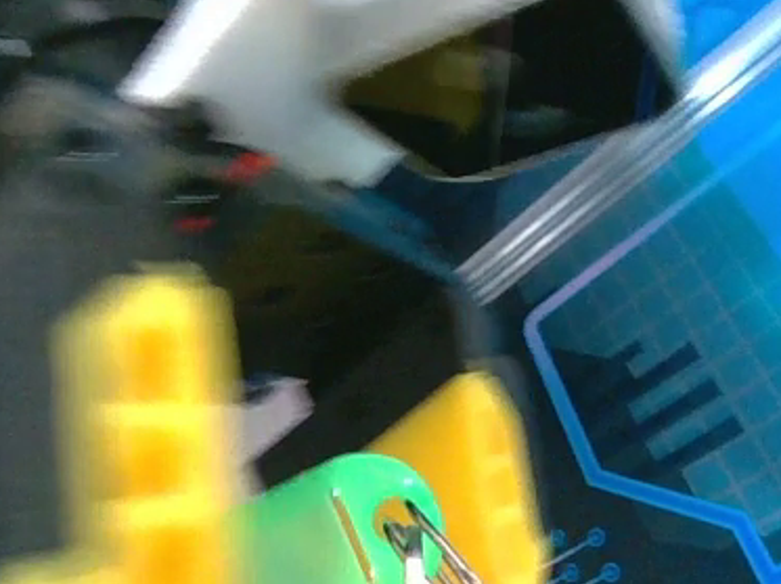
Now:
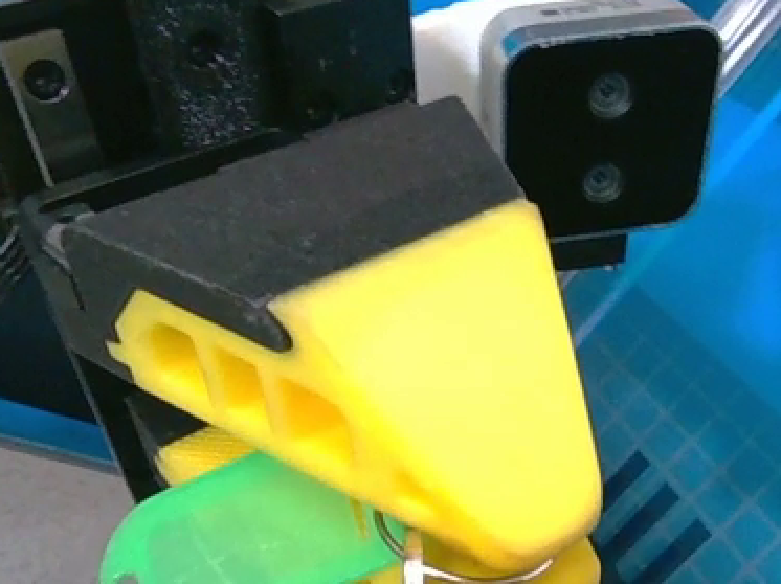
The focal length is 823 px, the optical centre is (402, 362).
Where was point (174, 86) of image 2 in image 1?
moved
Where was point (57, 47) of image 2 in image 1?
moved
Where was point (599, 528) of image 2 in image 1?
[638, 407]
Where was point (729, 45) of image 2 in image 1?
out of view
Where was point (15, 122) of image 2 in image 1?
moved
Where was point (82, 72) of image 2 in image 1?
moved
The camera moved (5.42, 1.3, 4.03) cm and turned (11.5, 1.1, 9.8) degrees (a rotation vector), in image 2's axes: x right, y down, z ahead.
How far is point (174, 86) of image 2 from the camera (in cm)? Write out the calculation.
Match in image 1: it moved, so can't triangulate
Estimated depth: about 12.1 cm
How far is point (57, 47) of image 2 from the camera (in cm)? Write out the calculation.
Match in image 1: it moved, so can't triangulate
Estimated depth: about 11.6 cm
